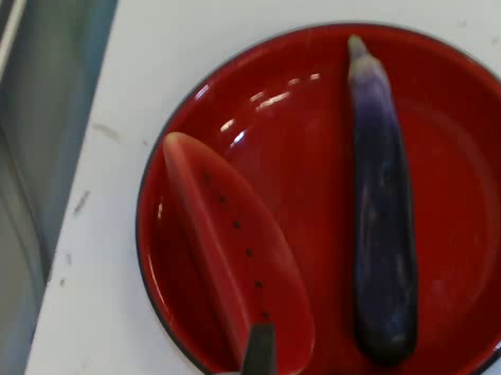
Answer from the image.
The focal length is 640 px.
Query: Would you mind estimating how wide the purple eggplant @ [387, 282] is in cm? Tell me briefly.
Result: Approximately 3.2 centimeters.
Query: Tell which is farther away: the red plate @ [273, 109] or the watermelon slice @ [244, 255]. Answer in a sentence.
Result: The red plate, it's more distant.
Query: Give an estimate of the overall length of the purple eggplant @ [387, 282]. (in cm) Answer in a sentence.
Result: I'd guess 18.3 centimeters.
